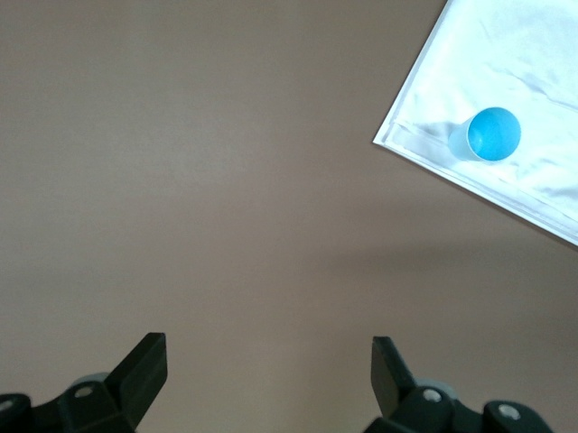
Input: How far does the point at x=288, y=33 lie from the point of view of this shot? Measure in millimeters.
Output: 554
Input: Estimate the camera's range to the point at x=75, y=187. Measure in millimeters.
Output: 594
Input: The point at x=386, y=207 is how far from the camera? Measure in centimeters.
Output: 58.4
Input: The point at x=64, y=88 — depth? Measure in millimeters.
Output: 574
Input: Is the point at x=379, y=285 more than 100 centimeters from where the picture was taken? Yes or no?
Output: No.
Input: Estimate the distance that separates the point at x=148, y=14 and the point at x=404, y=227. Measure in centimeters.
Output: 54.1
